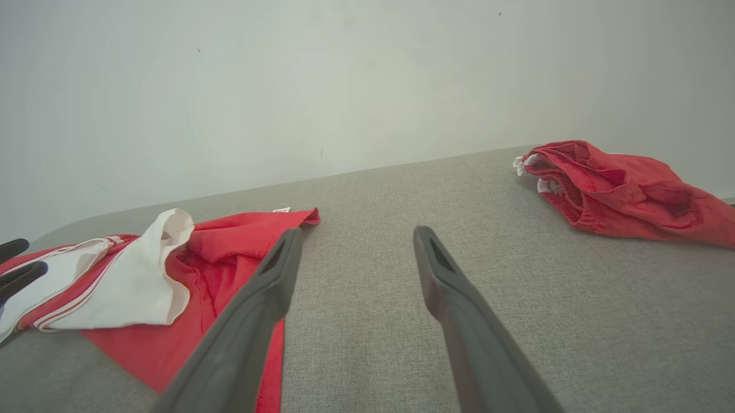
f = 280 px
From this vantage point, how far off is point <540, 22>? Round it.
About 50 centimetres from the camera.
I need to know which of point <341, 197> and the garment at <229, 252> is farther from the camera.
Point <341, 197> is more distant.
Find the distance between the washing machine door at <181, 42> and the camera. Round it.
I don't see any washing machine door in this image.
